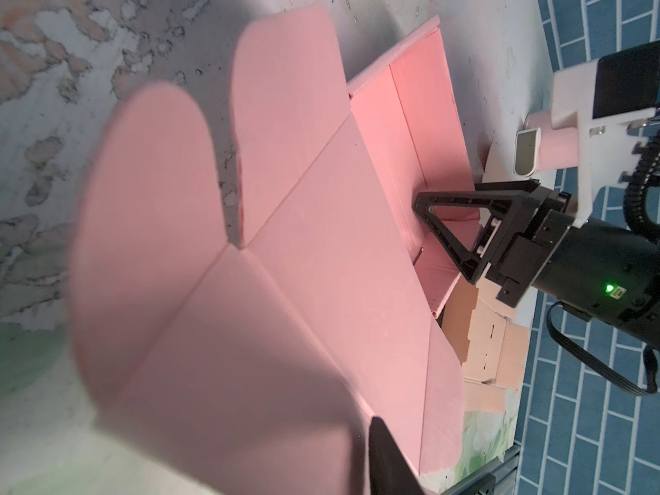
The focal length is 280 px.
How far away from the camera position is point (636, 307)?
0.169 metres

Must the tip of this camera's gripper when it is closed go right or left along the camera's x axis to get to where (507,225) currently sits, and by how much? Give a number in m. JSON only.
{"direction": "right", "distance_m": 0.122}

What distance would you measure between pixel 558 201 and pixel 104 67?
0.852ft

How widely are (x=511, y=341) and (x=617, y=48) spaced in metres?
0.560

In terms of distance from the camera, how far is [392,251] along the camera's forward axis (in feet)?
0.492

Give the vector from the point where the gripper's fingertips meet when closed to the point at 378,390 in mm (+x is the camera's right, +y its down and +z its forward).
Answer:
(23, 2, 32)

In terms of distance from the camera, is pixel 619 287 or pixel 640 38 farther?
pixel 640 38

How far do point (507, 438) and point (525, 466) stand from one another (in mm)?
147

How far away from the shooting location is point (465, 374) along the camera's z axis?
0.366 metres

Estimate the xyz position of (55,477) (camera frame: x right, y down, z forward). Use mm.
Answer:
(-106, 83, 100)

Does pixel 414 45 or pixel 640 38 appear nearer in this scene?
pixel 414 45

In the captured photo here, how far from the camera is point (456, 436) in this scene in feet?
0.590

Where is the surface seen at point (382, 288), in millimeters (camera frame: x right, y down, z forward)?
(26, 20, 136)

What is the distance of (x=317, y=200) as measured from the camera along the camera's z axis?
103 mm

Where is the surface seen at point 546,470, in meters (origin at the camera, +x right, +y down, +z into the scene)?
(0.487, 0.467, 0.586)

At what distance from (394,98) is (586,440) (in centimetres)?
76.5

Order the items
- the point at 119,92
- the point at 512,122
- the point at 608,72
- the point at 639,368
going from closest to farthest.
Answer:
the point at 119,92, the point at 608,72, the point at 512,122, the point at 639,368

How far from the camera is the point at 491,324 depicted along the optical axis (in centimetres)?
42.1

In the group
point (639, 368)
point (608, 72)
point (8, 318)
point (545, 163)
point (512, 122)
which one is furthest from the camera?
point (639, 368)

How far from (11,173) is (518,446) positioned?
0.890 m

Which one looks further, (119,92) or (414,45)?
(414,45)

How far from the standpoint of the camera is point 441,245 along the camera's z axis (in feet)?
0.832

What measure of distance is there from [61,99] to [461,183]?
10.35 inches

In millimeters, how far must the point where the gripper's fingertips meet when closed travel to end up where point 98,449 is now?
98

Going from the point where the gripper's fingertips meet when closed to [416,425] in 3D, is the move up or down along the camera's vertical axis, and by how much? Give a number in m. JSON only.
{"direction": "down", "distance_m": 0.032}

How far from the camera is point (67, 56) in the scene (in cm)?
10.5

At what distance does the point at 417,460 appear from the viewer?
5.48 inches
